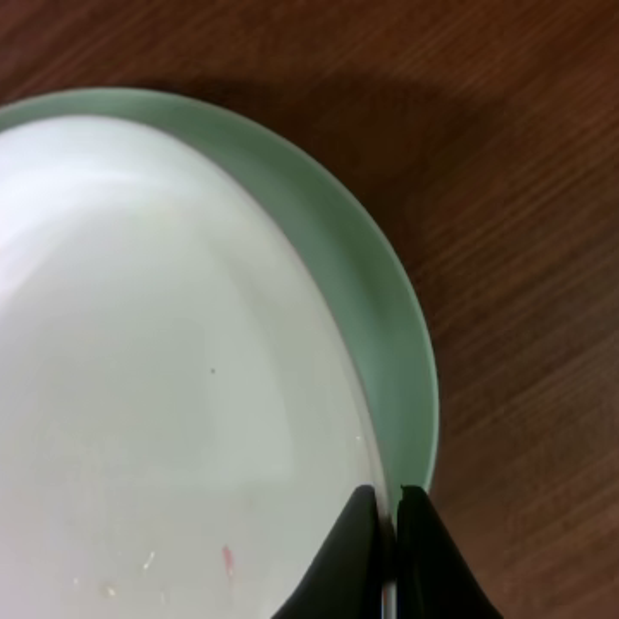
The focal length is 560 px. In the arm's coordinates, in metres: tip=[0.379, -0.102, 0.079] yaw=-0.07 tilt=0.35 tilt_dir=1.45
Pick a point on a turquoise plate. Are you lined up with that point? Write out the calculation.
Turquoise plate: pixel (391, 346)
Where the gripper would land: (384, 397)
Error right in the image ≈ 0.002 m
Error up in the image ≈ 0.016 m
Image right, in the arm's axes = (cos(yaw), sin(yaw)) = (cos(-0.07), sin(-0.07)) = (0.998, -0.070)
Image up, in the arm's axes = (-sin(yaw), cos(yaw)) = (0.070, 0.998)
Move = error right * image right + error up * image up = 0.002 * (0.998, -0.070) + 0.016 * (0.070, 0.998) = (0.003, 0.016) m
Goal = tip + move = (0.379, -0.102) + (0.003, 0.016) = (0.382, -0.086) m
Distance to move = sqrt(0.003^2 + 0.016^2) = 0.016 m
Lined up (within 0.02 m)? 0.016 < 0.02, so yes
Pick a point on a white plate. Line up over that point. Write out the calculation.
White plate: pixel (104, 379)
Where the gripper would land: (384, 397)
Error right in the image ≈ -0.067 m
Error up in the image ≈ 0.014 m
Image right, in the arm's axes = (cos(yaw), sin(yaw)) = (cos(-0.07), sin(-0.07)) = (0.998, -0.070)
Image up, in the arm's axes = (-sin(yaw), cos(yaw)) = (0.070, 0.998)
Move = error right * image right + error up * image up = -0.067 * (0.998, -0.070) + 0.014 * (0.070, 0.998) = (-0.066, 0.019) m
Goal = tip + move = (0.379, -0.102) + (-0.066, 0.019) = (0.313, -0.083) m
Distance to move = sqrt((-0.066)^2 + 0.019^2) = 0.069 m
Lined up to begin with (within 0.02 m)? 0.069 >= 0.02, so no
